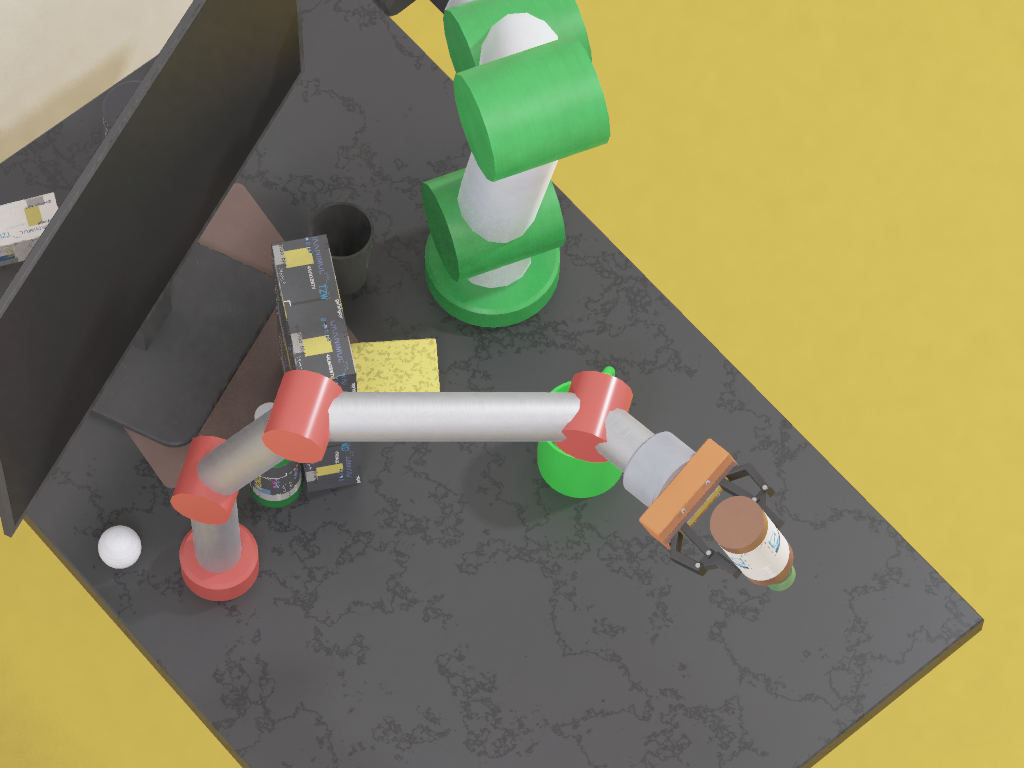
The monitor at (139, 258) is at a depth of 4.1 m.
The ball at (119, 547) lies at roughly 4.1 m from the camera.
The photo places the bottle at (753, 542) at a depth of 3.7 m.
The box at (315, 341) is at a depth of 4.0 m.
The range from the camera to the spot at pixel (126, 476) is 4.2 m.
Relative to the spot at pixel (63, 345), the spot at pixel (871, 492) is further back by 1.3 m.
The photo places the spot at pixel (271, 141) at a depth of 4.4 m.
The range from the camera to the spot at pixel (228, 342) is 4.3 m.
